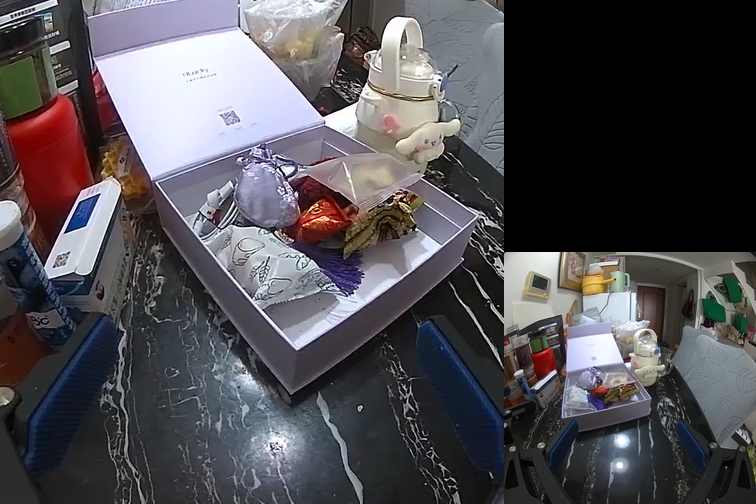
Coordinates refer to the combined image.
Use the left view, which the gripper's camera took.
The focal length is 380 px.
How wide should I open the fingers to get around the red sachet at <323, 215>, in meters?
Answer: 0.034 m
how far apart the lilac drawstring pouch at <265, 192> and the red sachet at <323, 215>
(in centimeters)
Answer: 5.9 cm
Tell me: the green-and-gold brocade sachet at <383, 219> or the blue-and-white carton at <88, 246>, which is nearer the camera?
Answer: the blue-and-white carton
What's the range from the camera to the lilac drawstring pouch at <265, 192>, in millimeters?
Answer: 316 mm
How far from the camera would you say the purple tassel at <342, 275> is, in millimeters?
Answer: 321 mm
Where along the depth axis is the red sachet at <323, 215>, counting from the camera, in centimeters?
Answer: 33.6 cm
